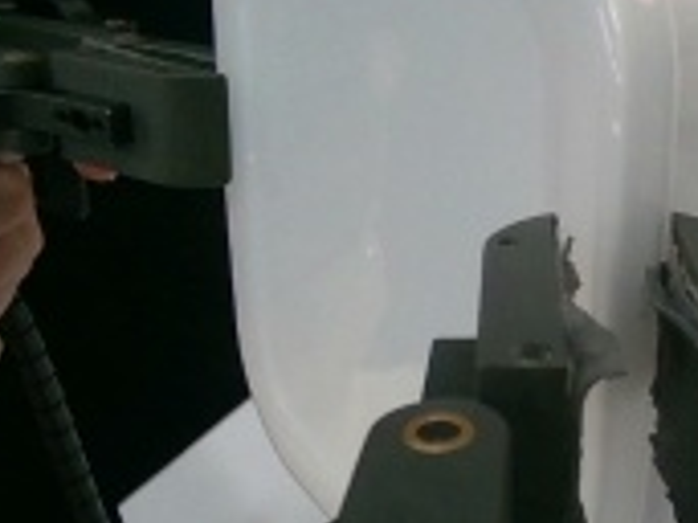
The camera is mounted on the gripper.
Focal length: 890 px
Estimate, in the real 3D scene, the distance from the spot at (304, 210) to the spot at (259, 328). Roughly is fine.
4 centimeters
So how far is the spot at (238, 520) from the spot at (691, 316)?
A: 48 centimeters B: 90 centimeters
A
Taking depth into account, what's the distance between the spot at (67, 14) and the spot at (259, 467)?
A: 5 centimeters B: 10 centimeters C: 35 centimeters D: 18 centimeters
C
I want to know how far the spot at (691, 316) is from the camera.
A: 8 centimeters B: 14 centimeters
A
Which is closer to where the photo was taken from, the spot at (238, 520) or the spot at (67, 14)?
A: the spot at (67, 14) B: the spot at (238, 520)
A
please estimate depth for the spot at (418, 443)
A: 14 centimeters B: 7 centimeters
B
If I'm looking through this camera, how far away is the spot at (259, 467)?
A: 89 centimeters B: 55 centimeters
B
